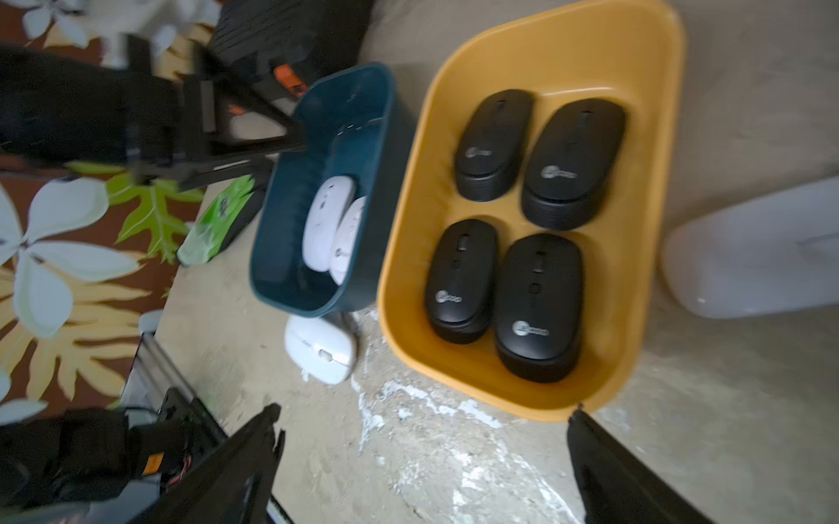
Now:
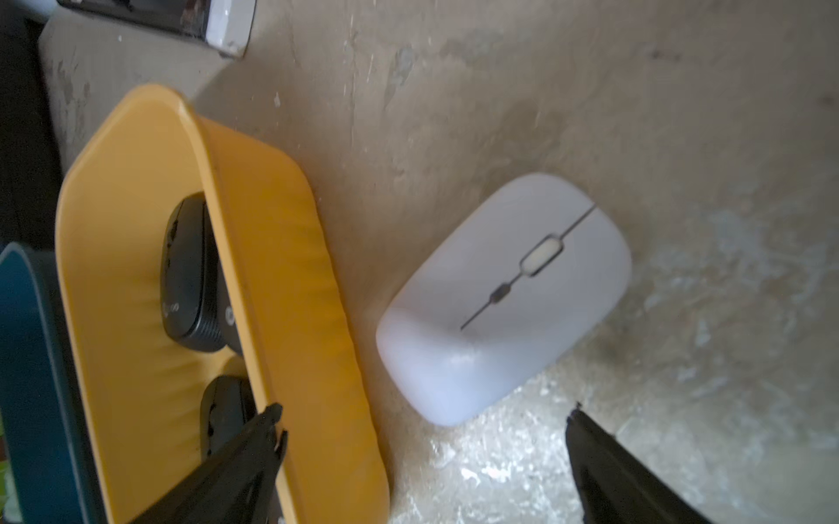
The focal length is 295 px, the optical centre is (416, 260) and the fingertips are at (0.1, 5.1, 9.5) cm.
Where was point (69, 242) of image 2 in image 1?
[444, 78]
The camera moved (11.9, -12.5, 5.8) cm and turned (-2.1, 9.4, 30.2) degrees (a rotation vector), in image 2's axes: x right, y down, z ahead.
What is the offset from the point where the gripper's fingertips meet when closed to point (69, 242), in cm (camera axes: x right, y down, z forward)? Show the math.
In image 1: (444, 78)
Lens distortion: small
Corrected for the turn = (444, 78) rotated by (2.1, -9.4, -30.2) degrees = (295, 82)
Shift in x = 295 − 69 = 226 px
Pixels from centre = 295 − 416 = -121 px
Depth = (focal length × move right − pixels from centre × move ahead) / shift = (295 × 11.9 − (-121) × 5.8) / 226 = (3510.5 − (-701.8)) / 226 = 4212.3 / 226 = 18.6 cm
Right of the camera = (x − centre x) × depth / focal length = (69 − 416) × 18.6 / 295 = -21.9 cm
Down from the camera = (y − centre y) × depth / focal length = (242 − 260) × 18.6 / 295 = -1.1 cm
From the fingertips = (right, down, depth) − fingertips = (-21.9, -1.1, 18.6) − (0.1, 5.1, 9.5) = (-22.0, -6.2, 9.1) cm
Between the fingers? no
